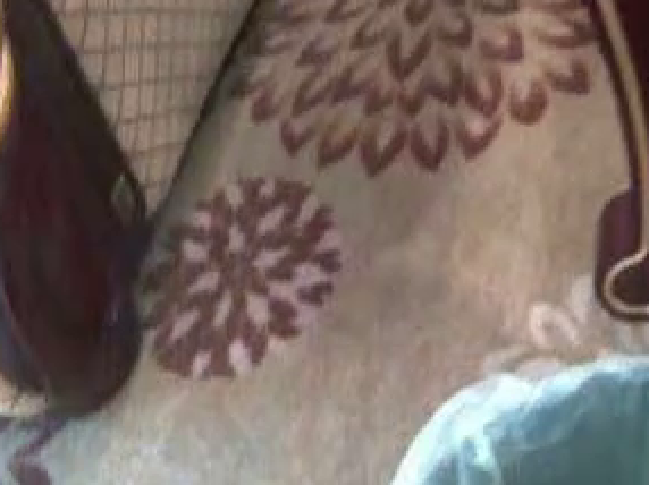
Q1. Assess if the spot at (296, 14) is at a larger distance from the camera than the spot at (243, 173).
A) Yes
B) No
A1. A)

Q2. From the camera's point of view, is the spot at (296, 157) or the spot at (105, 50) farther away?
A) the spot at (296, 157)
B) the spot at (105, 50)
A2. A)

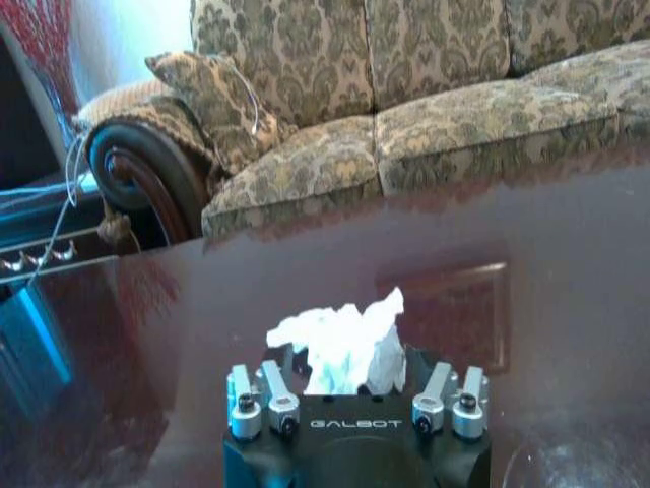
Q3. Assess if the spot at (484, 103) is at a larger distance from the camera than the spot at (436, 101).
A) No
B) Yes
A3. A)

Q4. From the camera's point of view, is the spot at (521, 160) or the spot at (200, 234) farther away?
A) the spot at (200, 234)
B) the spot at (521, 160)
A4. A)

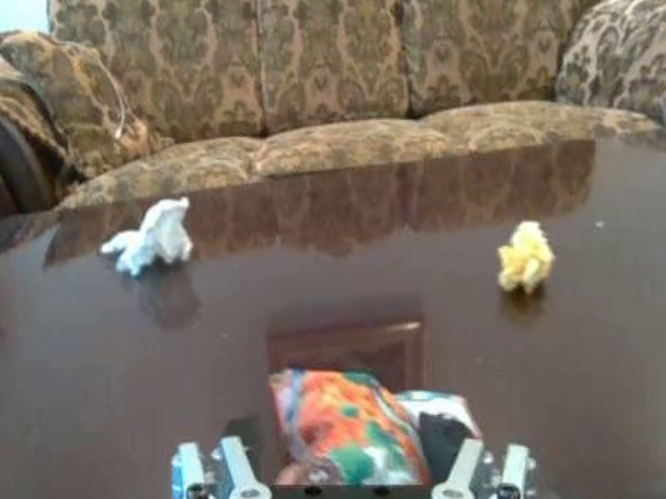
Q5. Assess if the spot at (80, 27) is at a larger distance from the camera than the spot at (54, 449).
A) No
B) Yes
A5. B)

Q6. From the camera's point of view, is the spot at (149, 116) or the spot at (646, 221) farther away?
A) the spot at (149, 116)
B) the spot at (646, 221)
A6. A)

